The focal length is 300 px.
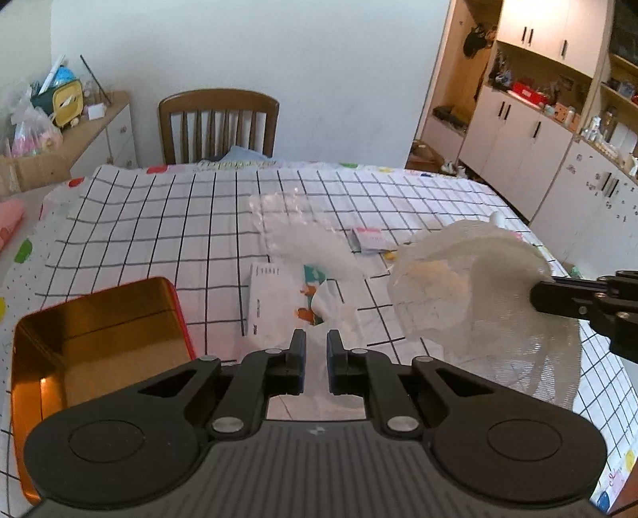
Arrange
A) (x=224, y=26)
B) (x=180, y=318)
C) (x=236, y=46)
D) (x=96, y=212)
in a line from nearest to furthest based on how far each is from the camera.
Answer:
(x=180, y=318) → (x=96, y=212) → (x=224, y=26) → (x=236, y=46)

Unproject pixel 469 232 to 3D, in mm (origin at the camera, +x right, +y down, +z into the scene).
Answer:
(98, -21, 173)

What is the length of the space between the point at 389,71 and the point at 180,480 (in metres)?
1.401

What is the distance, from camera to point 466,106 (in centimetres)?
245.6

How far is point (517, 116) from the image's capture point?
5.683 ft

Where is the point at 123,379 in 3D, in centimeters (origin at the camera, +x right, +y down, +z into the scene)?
(-18.5, 10.9, 22.9)

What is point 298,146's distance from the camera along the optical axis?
1.235 meters

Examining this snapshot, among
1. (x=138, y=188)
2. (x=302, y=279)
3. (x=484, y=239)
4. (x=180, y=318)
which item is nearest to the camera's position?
(x=484, y=239)

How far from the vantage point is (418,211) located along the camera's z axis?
51.3cm

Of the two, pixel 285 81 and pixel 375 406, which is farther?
pixel 285 81

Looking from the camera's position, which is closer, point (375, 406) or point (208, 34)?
point (375, 406)

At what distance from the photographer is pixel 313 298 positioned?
11.87 inches

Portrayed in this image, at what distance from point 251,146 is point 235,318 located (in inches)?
35.78

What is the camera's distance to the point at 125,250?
0.344 m

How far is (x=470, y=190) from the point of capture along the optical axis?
0.630 metres

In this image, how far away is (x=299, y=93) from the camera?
1.061 m

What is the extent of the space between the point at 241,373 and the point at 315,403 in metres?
0.191

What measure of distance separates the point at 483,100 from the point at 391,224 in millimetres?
2466

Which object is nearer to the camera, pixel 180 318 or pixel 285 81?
pixel 180 318

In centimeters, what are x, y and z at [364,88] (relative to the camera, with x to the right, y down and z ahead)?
(20.6, -76.1, 110.9)

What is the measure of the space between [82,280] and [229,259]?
8.01 inches

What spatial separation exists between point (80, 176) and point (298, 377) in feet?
2.405

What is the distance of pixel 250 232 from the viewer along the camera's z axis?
405 millimetres
